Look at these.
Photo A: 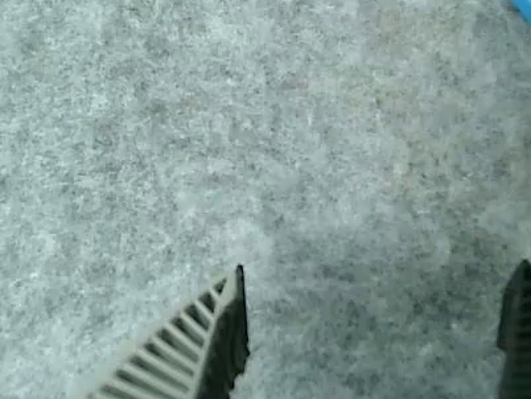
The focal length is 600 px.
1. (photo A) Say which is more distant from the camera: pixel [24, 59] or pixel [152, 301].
pixel [24, 59]
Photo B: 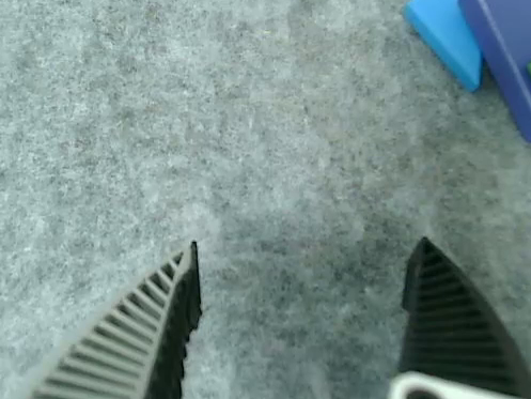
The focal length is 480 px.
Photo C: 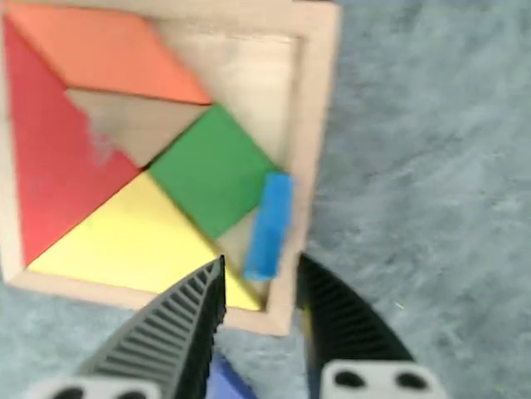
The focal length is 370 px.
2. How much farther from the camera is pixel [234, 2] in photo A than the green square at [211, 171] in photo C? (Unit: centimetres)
3.2
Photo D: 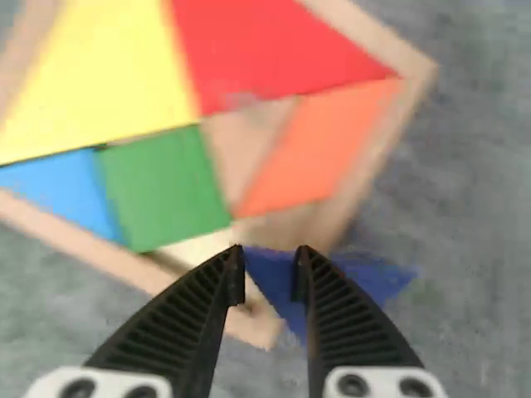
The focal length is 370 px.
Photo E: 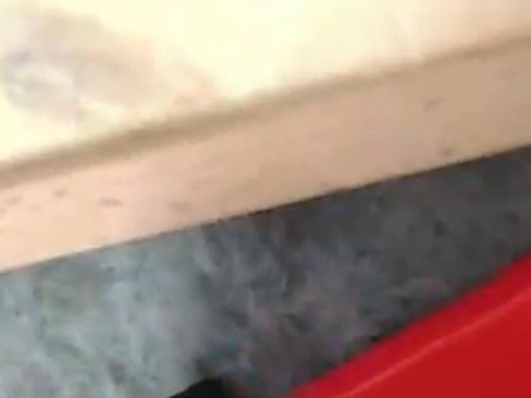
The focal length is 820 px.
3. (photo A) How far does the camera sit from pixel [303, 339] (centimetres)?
14.4
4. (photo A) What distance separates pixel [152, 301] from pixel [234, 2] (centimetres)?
8.6
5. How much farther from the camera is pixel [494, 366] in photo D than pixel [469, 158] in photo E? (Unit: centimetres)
6.2
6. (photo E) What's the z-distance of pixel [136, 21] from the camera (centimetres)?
10.1
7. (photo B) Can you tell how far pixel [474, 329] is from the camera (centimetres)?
9.1
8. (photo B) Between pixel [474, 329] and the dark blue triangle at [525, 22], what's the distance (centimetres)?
9.5
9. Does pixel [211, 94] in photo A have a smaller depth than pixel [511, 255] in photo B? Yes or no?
No
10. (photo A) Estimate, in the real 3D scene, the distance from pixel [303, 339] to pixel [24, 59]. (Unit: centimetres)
11.4
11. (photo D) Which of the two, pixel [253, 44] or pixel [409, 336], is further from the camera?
pixel [409, 336]
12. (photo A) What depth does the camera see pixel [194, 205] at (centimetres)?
15.8
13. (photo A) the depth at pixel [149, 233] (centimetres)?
15.9
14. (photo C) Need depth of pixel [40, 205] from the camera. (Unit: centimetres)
15.5
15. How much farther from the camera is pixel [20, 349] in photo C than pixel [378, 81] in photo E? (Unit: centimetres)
10.5
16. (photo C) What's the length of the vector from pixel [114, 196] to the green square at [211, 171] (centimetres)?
4.0
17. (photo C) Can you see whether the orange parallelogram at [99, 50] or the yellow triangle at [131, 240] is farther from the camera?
yellow triangle
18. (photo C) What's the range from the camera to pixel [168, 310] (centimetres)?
9.6
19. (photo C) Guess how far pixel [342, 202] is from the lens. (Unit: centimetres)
14.0
